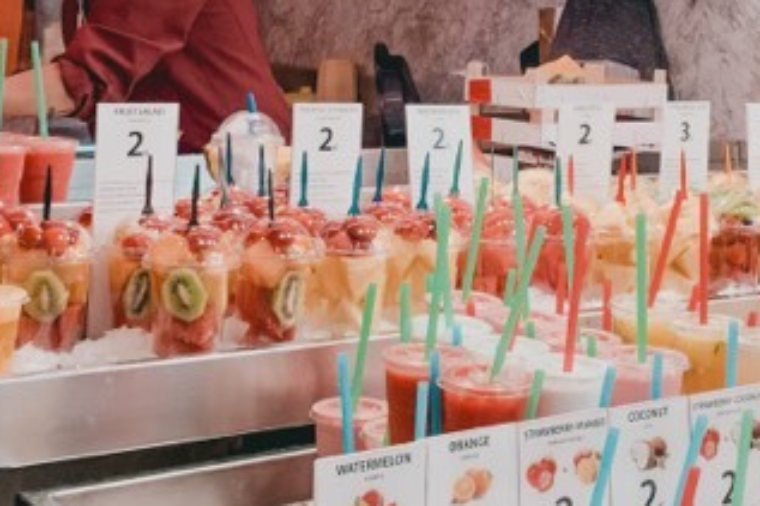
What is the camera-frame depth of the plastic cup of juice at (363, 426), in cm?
199.6
